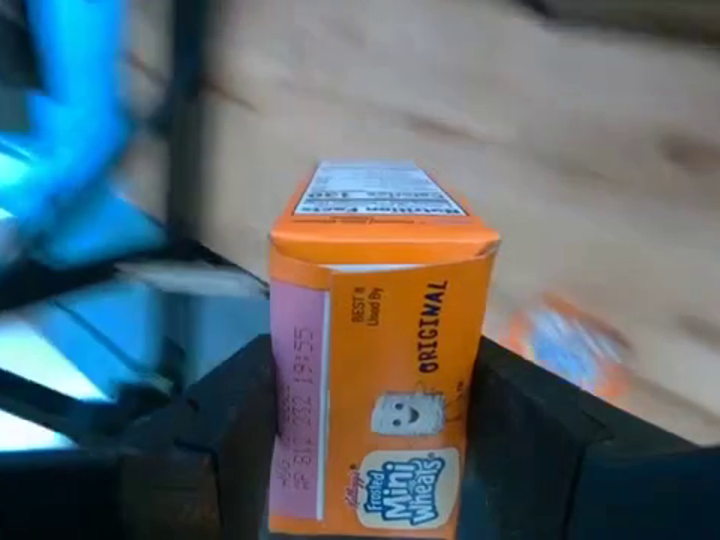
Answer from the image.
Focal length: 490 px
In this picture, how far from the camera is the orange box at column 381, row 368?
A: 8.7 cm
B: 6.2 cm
A: 8.7 cm
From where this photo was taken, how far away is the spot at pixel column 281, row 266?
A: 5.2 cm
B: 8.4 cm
B: 8.4 cm
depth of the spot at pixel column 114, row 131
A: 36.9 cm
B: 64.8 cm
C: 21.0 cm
B: 64.8 cm
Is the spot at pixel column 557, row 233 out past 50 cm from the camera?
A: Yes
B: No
B: No
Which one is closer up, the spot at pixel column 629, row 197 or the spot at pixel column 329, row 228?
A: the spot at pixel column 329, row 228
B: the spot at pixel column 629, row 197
A: the spot at pixel column 329, row 228
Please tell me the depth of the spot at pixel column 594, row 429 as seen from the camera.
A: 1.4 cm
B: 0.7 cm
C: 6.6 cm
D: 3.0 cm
C: 6.6 cm
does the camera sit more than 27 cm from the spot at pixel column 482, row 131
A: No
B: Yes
B: Yes
